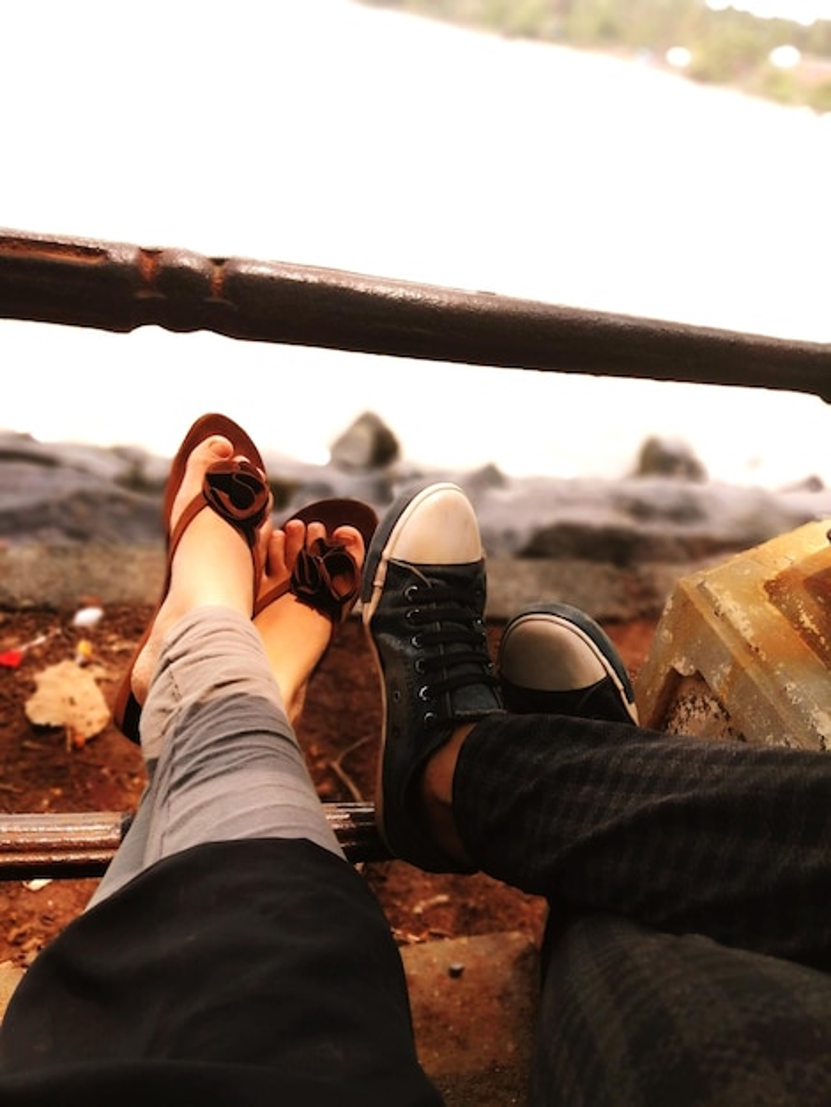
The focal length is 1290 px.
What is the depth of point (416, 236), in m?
1.26
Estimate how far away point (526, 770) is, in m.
0.72
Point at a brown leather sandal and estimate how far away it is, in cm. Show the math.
Location: (223, 499)
Edges: (121, 729), (244, 432)
Size in the image = sqrt((244 - 121)**2 + (729 - 432)**2) = 321 px
Physical size ~ 24.0 cm
Depth = focal length * physical size / size in the image = 1290 * 24.0 / 321 = 96.4 cm
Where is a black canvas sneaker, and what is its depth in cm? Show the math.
Location: (425, 649)
Edges: (414, 862), (439, 483)
Size in the image = sqrt((439 - 414)**2 + (862 - 483)**2) = 380 px
Physical size ~ 25.9 cm
Depth = focal length * physical size / size in the image = 1290 * 25.9 / 380 = 87.9 cm
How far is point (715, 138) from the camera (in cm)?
141.1
